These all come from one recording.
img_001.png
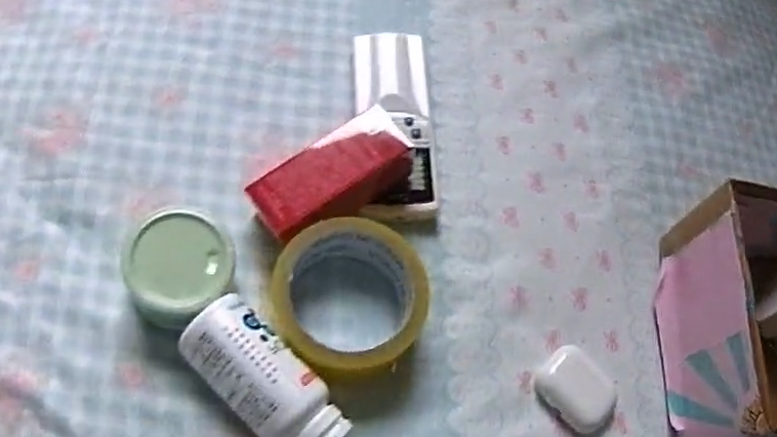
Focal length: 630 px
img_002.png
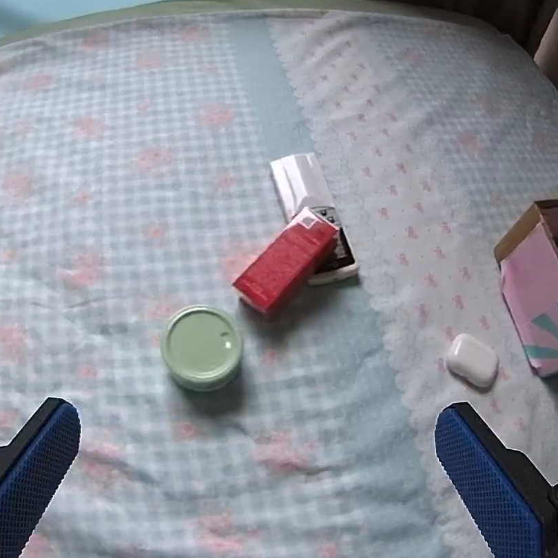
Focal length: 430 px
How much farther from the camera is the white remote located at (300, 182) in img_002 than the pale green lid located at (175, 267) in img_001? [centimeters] 9.8
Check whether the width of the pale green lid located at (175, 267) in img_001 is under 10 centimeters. Yes.
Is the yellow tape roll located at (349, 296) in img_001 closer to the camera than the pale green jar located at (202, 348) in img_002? No.
